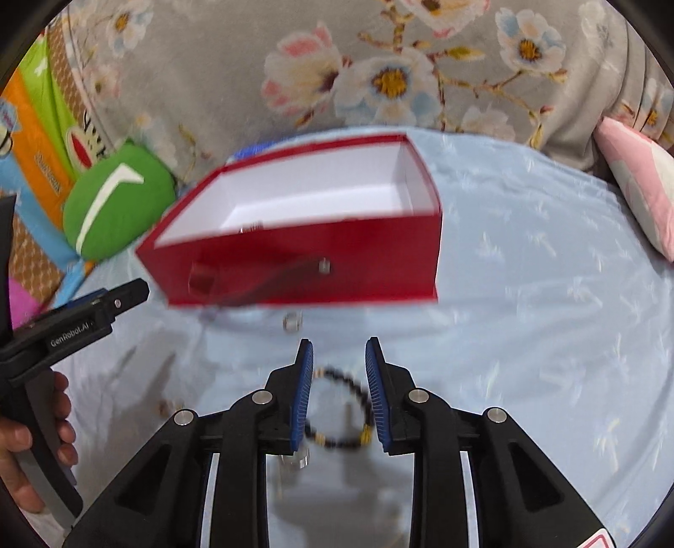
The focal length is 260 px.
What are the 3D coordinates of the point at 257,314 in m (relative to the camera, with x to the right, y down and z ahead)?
(-0.083, 0.032, 0.258)

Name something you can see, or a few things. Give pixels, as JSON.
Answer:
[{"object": "black bead bracelet", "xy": [341, 438]}]

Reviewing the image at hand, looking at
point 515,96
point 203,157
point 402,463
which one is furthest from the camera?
point 203,157

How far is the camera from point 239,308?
0.879ft

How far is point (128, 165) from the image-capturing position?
467mm

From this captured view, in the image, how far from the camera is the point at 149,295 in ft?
1.060

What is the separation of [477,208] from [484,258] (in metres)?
0.111

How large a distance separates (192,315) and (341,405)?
20.7 centimetres

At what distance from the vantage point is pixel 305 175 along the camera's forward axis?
1.326ft

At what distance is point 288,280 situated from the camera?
22.0 centimetres

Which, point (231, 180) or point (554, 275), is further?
point (231, 180)

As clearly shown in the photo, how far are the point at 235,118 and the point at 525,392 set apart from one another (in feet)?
2.175

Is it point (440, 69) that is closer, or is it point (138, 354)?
point (138, 354)

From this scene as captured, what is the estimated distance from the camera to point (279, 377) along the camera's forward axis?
90 millimetres

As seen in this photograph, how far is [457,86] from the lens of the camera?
0.364m

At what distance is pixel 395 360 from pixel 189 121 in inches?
25.16

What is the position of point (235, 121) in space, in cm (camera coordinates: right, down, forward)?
(-23.1, -36.2, 47.1)

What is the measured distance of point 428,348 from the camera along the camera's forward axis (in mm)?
195
